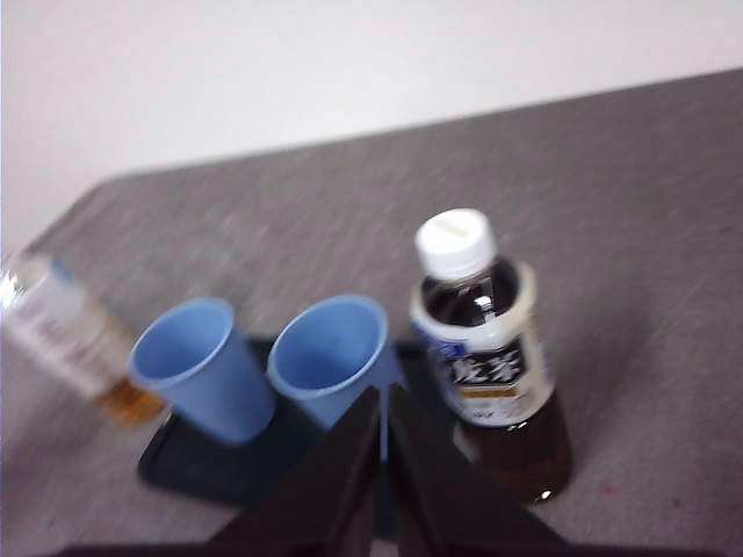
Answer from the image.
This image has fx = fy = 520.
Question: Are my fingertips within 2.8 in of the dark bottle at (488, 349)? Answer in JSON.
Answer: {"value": false}

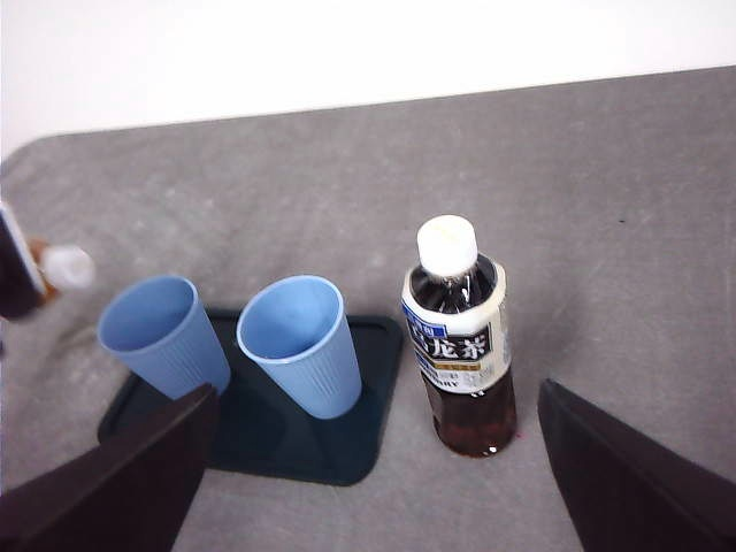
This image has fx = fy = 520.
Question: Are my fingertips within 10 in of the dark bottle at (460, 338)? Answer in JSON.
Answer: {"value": true}

